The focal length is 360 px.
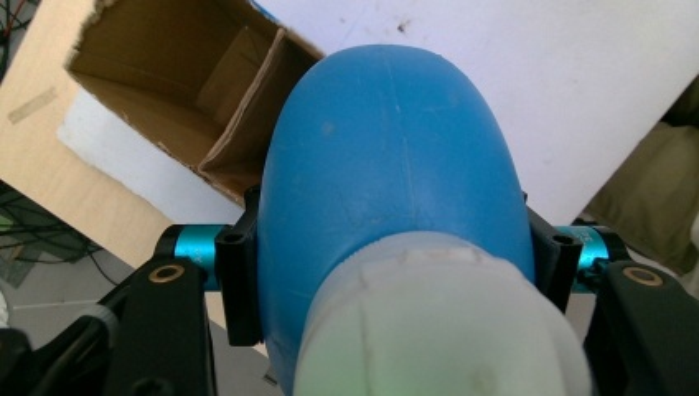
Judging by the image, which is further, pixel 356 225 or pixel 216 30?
pixel 216 30

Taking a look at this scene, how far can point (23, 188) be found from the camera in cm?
41.7

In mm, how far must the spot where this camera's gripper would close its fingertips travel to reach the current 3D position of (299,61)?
159

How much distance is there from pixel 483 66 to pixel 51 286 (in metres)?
1.50

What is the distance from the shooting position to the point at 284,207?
8.9 centimetres

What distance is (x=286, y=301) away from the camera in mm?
84

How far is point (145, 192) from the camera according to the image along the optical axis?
0.40m

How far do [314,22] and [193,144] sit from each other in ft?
0.60

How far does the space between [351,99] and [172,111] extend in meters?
0.25

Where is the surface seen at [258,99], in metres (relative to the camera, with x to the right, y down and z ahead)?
(-0.056, -0.060, 0.217)

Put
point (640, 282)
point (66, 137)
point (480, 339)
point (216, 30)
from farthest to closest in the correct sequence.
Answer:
point (66, 137)
point (216, 30)
point (640, 282)
point (480, 339)

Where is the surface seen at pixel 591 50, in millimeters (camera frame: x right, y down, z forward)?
(232, -142, 341)

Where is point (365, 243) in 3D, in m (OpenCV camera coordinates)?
(0.003, 0.010, 0.079)

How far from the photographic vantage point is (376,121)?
0.09m

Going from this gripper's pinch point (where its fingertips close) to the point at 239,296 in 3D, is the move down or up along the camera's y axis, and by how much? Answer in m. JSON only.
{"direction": "down", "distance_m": 0.024}

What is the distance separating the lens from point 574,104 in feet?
1.15

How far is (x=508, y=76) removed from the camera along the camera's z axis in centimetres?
35.0

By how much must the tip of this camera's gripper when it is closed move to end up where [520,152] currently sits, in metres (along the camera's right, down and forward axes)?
(0.162, -0.048, 0.249)

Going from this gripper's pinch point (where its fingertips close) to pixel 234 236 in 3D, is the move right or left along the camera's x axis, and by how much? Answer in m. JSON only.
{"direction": "left", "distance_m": 0.040}

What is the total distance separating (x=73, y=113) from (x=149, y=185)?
0.12 metres

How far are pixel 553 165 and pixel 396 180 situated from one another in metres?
0.34

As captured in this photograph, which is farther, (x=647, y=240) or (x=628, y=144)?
(x=647, y=240)

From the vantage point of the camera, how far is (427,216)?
0.265ft

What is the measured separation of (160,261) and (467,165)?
0.256 ft

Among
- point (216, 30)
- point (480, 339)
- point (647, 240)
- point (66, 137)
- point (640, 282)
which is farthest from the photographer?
point (647, 240)

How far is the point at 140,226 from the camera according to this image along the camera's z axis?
1.363 ft

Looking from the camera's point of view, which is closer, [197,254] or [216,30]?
[197,254]
